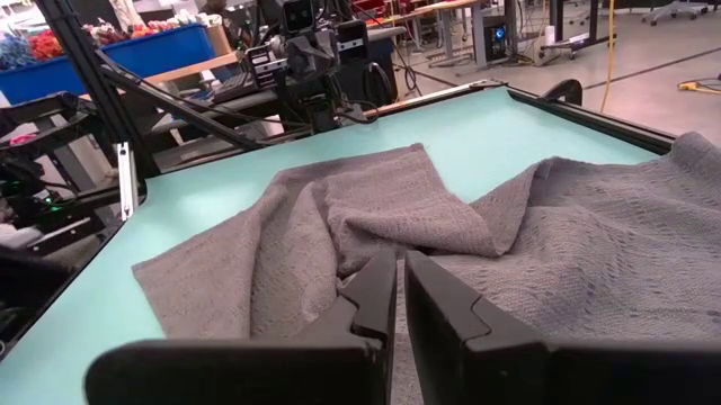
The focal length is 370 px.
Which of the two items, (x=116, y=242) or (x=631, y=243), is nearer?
(x=631, y=243)

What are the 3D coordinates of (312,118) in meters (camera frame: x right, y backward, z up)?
(-0.095, -0.730, 0.171)

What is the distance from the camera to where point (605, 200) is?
1.162 ft

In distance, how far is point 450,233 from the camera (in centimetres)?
34.3

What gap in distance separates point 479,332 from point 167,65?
6.171 feet

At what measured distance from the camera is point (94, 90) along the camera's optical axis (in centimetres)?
64.7

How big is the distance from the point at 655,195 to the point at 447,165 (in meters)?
0.250

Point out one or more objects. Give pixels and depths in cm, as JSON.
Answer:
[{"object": "towel", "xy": [451, 225], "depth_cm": 35.1}]

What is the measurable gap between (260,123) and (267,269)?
0.479 meters

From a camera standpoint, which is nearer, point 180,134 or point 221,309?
point 221,309

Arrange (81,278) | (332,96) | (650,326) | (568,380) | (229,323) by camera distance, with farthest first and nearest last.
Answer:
(332,96) → (81,278) → (229,323) → (650,326) → (568,380)

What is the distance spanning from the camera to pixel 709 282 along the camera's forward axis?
253 millimetres

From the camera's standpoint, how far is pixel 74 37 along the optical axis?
1.983 feet

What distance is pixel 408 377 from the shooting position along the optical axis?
0.244 metres

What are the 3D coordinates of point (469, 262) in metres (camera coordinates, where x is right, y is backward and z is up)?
(0.097, -0.325, -0.052)

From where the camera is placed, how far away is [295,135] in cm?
77.6

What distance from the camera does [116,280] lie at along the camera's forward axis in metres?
0.465

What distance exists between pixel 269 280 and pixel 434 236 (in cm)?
17.4
